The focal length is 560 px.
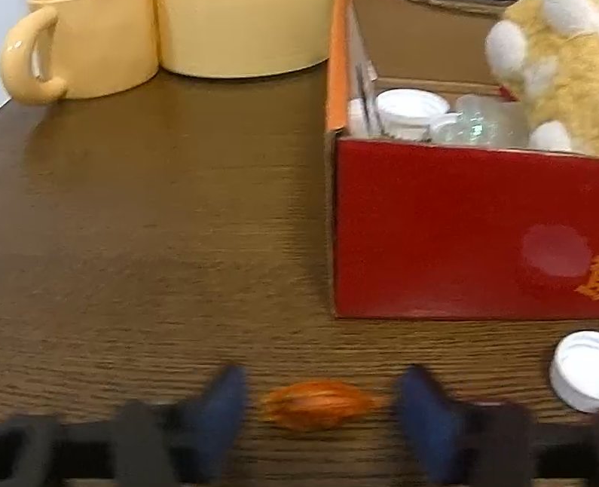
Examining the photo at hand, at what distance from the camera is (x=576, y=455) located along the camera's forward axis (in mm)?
87

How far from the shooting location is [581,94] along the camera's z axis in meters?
0.16

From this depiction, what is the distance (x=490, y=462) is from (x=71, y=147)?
30.7cm

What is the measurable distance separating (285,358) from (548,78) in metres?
0.13

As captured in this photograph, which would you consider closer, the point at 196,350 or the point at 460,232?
the point at 460,232

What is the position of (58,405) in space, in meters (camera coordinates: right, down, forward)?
(-0.080, 0.053, 0.168)

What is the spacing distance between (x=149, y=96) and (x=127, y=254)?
17.9 centimetres

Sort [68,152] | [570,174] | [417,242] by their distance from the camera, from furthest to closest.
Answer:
[68,152] > [417,242] > [570,174]

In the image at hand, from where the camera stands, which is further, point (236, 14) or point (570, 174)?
point (236, 14)

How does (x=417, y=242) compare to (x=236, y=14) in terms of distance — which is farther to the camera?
(x=236, y=14)

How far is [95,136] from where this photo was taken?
1.075 feet

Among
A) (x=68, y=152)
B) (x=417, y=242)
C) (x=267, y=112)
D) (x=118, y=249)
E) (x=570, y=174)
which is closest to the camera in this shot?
(x=570, y=174)

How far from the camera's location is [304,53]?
393 mm

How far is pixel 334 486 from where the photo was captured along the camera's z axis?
14.6 centimetres

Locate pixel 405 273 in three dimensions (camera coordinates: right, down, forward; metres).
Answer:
(0.035, 0.010, 0.182)

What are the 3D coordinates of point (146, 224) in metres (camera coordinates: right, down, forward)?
(-0.070, -0.009, 0.252)

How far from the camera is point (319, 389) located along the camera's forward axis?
0.16 metres

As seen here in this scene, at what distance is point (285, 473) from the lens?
15.0cm

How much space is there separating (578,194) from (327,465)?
109 mm

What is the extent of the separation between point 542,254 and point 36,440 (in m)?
0.15

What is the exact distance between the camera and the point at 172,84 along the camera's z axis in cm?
39.1

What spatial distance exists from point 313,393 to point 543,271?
0.286ft

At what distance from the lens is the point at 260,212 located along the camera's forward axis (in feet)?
0.84
